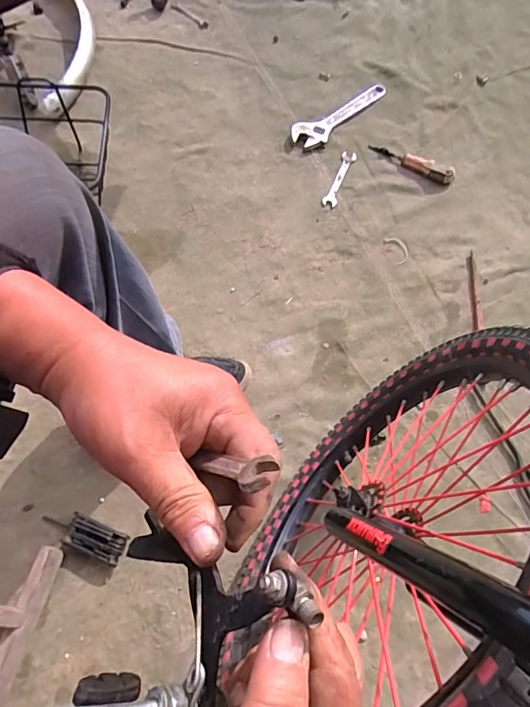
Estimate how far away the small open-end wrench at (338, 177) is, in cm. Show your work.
Edge pixels: (350, 153), (326, 207)
Physical span across the line of sight: about 11.8 cm
Apparent span = sqrt((350 - 326)^2 + (207 - 153)^2) = 59 px
Focal length: about 470 px
Depth = focal length * physical span / apparent span = 470 * 11.8 / 59 = 94.0 cm
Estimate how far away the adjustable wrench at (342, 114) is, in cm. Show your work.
Edge pixels: (290, 139), (386, 92)
Physical span across the line of sight: about 22.6 cm
Apparent span = sqrt((386 - 290)^2 + (139 - 92)^2) = 107 px
Depth = focal length * physical span / apparent span = 470 * 22.6 / 107 = 99.3 cm
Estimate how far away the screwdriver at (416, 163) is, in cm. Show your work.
Edge pixels: (368, 147), (454, 179)
Physical span across the line of sight: about 18.7 cm
Apparent span = sqrt((454 - 368)^2 + (179 - 147)^2) = 92 px
Depth = focal length * physical span / apparent span = 470 * 18.7 / 92 = 95.5 cm
